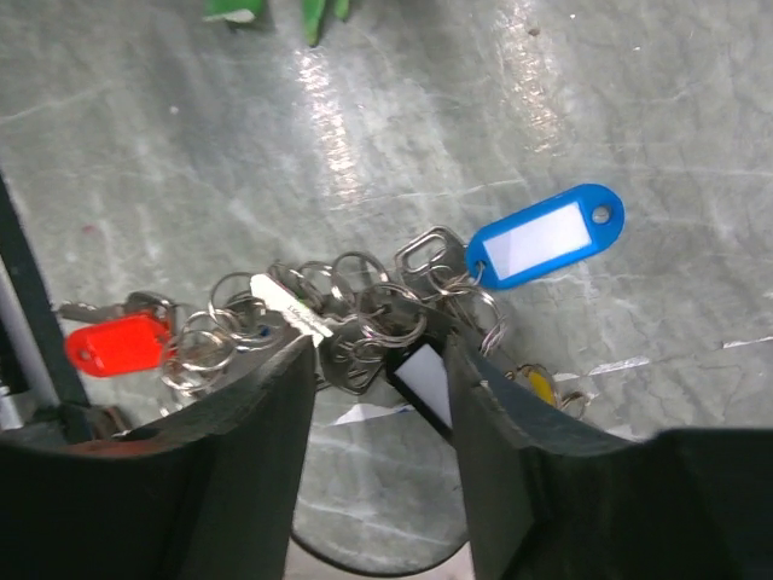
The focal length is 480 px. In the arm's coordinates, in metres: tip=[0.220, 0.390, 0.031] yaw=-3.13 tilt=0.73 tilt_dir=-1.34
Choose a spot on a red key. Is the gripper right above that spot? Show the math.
Red key: pixel (116, 344)
Where the gripper would land: (380, 344)
Error right in the image ≈ -0.108 m
Error up in the image ≈ -0.009 m
Image right, in the arm's axes = (cos(yaw), sin(yaw)) = (cos(-3.13), sin(-3.13)) = (-1.000, -0.012)
Image up, in the arm's axes = (-sin(yaw), cos(yaw)) = (0.012, -1.000)
Move = error right × image right + error up × image up = -0.108 × (-1.000, -0.012) + (-0.009) × (0.012, -1.000) = (0.108, 0.010) m
New position = tip + move = (0.220, 0.390) + (0.108, 0.010) = (0.328, 0.400) m
Length of the move = √(0.108² + 0.010²) = 0.108 m
Lined up (within 0.02 m)? 0.108 ≥ 0.02, so no
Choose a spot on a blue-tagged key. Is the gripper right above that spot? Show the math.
Blue-tagged key: pixel (542, 235)
Where the gripper would land: (380, 344)
Error right in the image ≈ 0.049 m
Error up in the image ≈ 0.035 m
Image right, in the arm's axes = (cos(yaw), sin(yaw)) = (cos(-3.13), sin(-3.13)) = (-1.000, -0.012)
Image up, in the arm's axes = (-sin(yaw), cos(yaw)) = (0.012, -1.000)
Move = error right × image right + error up × image up = 0.049 × (-1.000, -0.012) + 0.035 × (0.012, -1.000) = (-0.049, -0.036) m
New position = tip + move = (0.220, 0.390) + (-0.049, -0.036) = (0.171, 0.354) m
Length of the move = √((-0.049)² + (-0.036)²) = 0.061 m
Lined up (within 0.02 m)? 0.061 ≥ 0.02, so no
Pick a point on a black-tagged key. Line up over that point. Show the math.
Black-tagged key: pixel (424, 378)
Where the gripper would land: (380, 344)
Error right in the image ≈ 0.013 m
Error up in the image ≈ -0.012 m
Image right, in the arm's axes = (cos(yaw), sin(yaw)) = (cos(-3.13), sin(-3.13)) = (-1.000, -0.012)
Image up, in the arm's axes = (-sin(yaw), cos(yaw)) = (0.012, -1.000)
Move = error right × image right + error up × image up = 0.013 × (-1.000, -0.012) + (-0.012) × (0.012, -1.000) = (-0.013, 0.012) m
New position = tip + move = (0.220, 0.390) + (-0.013, 0.012) = (0.207, 0.402) m
Length of the move = √((-0.013)² + 0.012²) = 0.018 m
Already lined up (within 0.02 m)? 0.018 < 0.02, so yes
